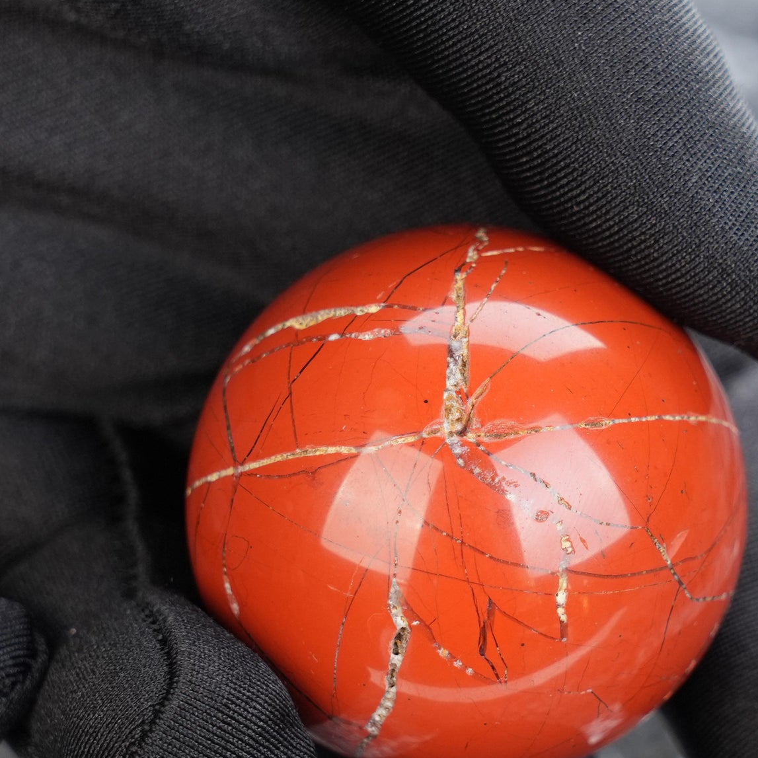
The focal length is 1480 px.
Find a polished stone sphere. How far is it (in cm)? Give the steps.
Location: (469, 505)
Edges: (251, 326), (679, 681)
Size in the image = √((679 − 251)² + (681 − 326)²) = 556 px
Real size ≈ 5.4 cm
Distance from the camera = focal length × real size / size in the image = 1480 × 5.4 / 556 = 14.4 cm
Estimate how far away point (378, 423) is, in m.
0.14
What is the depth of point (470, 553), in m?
0.14
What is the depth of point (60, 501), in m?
0.17
